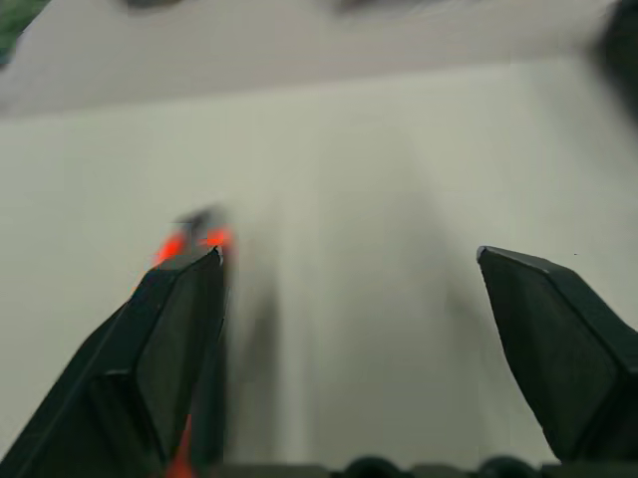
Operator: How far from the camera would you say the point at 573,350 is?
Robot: 6.7 cm
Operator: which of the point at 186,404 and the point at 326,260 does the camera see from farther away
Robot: the point at 326,260
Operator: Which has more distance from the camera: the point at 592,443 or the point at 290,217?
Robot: the point at 290,217
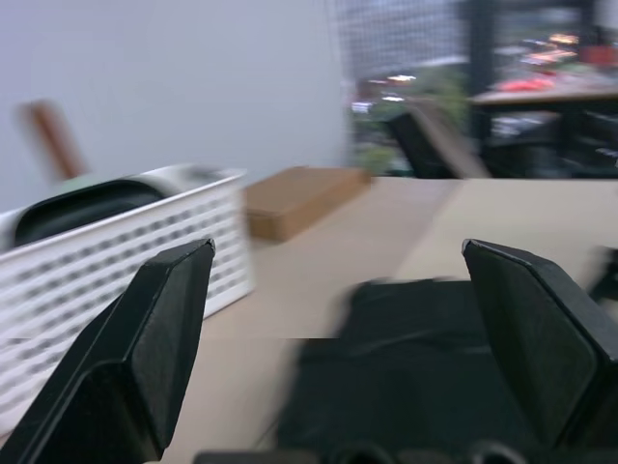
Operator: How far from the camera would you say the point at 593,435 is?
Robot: 6.1 cm
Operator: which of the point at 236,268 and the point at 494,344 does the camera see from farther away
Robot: the point at 236,268
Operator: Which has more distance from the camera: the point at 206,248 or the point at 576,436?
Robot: the point at 206,248
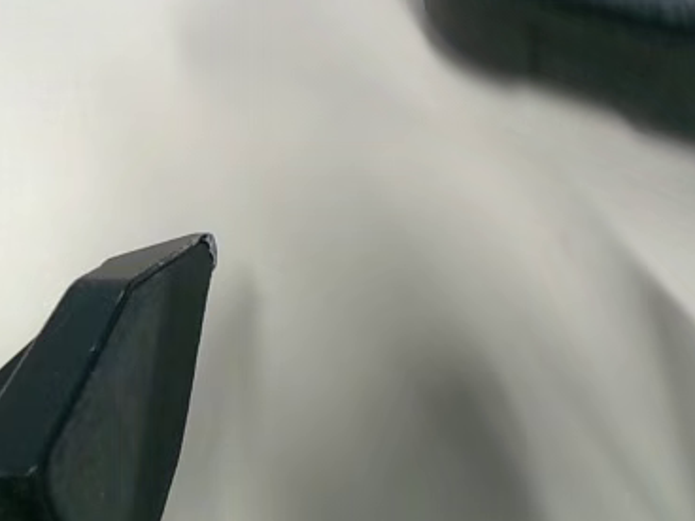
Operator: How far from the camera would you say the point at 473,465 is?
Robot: 11.2 cm
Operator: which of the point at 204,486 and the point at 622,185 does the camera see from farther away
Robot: the point at 622,185
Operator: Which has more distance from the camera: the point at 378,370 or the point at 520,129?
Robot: the point at 520,129
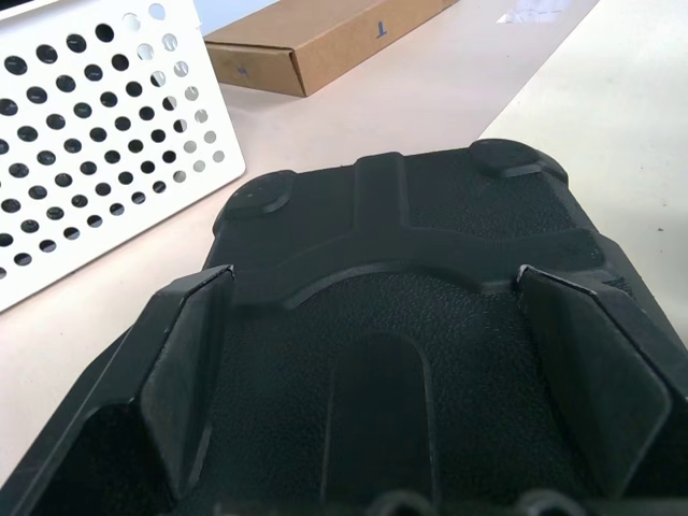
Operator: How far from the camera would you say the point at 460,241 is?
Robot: 11.0 cm
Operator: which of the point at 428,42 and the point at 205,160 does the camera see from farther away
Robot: the point at 428,42
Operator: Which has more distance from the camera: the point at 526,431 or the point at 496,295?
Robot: the point at 496,295
